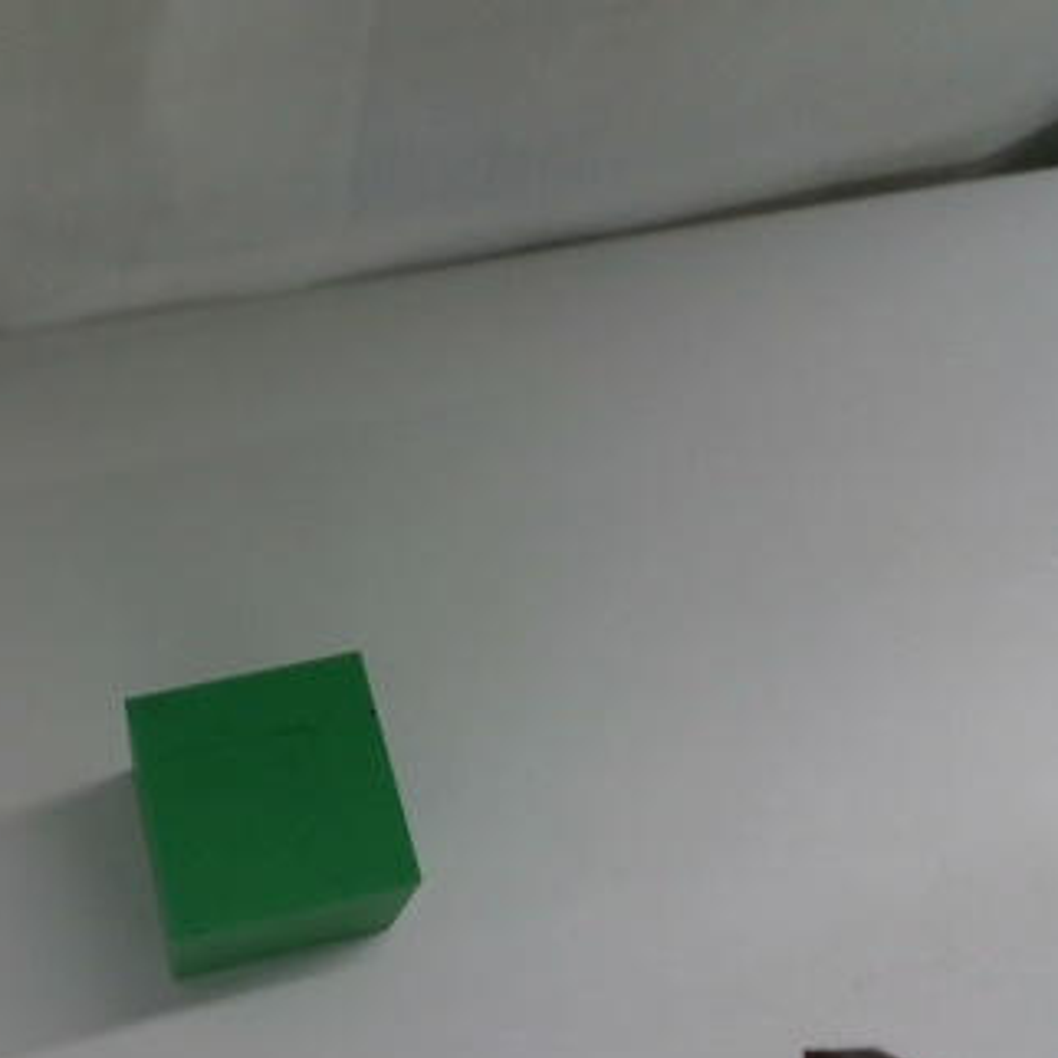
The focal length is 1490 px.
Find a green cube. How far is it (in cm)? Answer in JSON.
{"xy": [287, 872], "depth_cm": 28.9}
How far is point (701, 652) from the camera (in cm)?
36.2
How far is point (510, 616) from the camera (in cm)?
36.6
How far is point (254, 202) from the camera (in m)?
0.356
